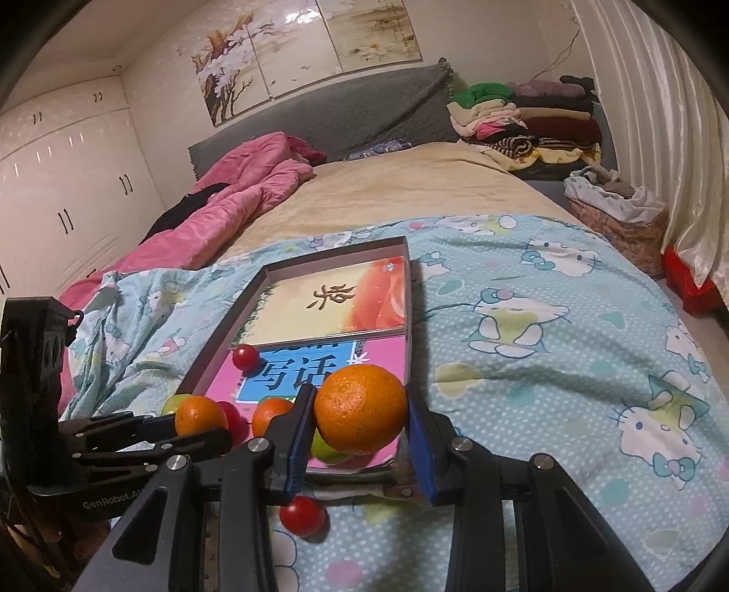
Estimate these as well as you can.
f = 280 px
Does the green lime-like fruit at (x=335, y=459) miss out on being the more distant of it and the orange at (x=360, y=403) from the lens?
no
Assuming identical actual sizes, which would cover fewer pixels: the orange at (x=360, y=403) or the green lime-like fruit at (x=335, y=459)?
the green lime-like fruit
